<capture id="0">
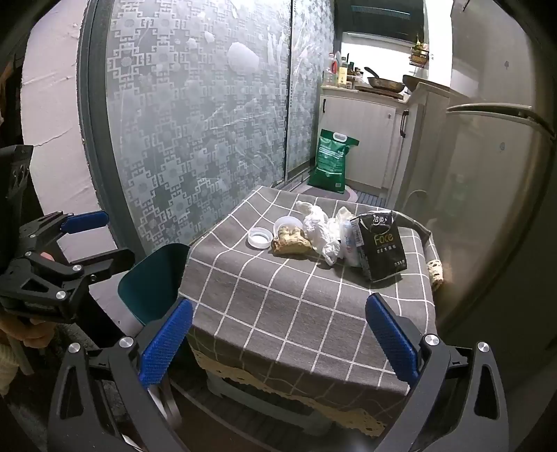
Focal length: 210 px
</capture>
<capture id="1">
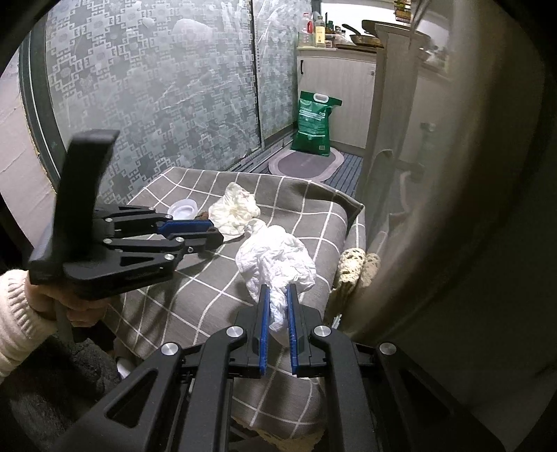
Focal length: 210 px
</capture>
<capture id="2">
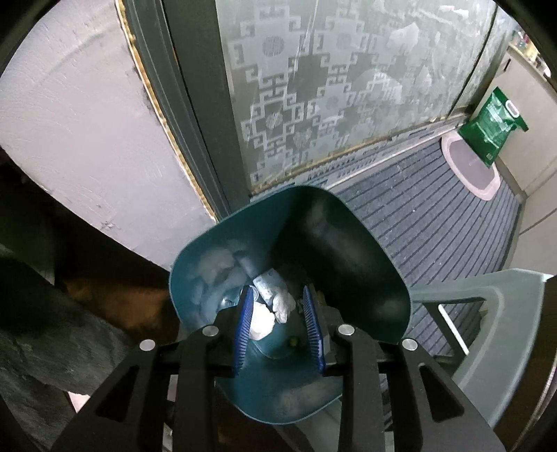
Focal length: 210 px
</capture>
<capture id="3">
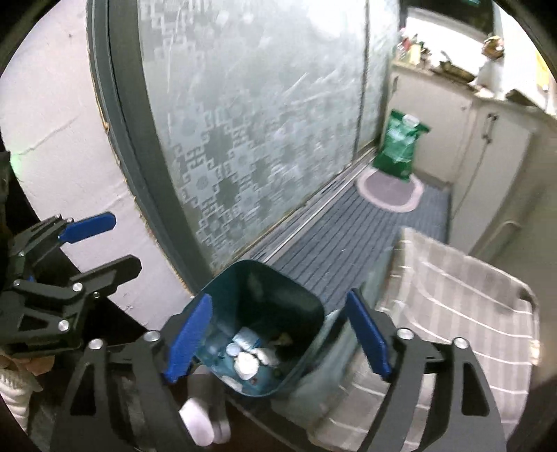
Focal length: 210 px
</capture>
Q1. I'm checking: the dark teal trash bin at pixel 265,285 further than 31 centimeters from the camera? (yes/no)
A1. yes

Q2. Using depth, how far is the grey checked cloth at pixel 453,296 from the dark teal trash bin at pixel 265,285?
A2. ~36.9 centimeters

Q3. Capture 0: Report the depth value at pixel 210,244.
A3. ~23.9 centimeters

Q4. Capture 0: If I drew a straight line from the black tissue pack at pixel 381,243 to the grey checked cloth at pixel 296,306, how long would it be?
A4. ~11.1 centimeters

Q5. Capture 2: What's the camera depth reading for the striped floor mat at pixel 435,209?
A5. ~56.5 centimeters

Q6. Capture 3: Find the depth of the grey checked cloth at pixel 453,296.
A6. ~18.1 centimeters

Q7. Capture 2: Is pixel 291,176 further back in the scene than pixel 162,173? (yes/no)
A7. yes

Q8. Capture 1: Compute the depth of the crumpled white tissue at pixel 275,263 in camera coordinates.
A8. ~12.8 centimeters

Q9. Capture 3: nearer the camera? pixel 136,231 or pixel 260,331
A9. pixel 136,231

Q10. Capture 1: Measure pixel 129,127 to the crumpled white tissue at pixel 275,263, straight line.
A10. ~64.7 centimeters

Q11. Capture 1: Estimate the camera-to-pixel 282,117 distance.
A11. ~128.3 centimeters

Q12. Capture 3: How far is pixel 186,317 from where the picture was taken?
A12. ~8.7 centimeters

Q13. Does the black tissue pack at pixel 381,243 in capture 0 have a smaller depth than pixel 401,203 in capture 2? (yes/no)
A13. yes

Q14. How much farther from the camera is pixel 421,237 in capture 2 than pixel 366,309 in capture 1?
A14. 38.7 centimeters

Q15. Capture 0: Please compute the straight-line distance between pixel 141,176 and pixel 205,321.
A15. ~47.0 centimeters

